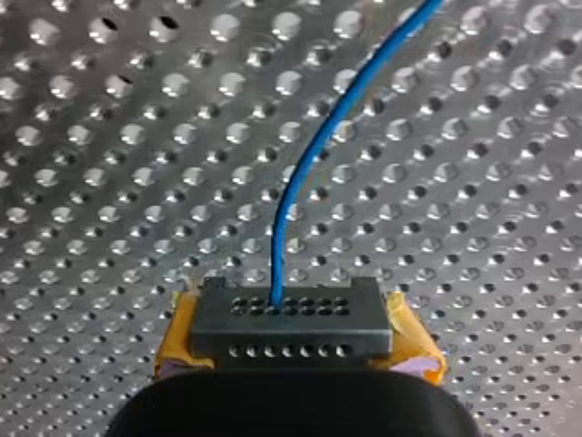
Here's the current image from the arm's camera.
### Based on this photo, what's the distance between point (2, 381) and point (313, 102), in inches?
My estimate is 10.5 in.

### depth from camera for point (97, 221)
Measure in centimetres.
23.9 cm, roughly.

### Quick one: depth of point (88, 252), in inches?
9.9 in.

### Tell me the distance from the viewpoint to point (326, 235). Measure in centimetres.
The depth is 24.3 cm.

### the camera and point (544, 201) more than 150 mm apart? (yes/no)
yes

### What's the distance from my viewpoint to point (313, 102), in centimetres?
Close to 19.9 cm.

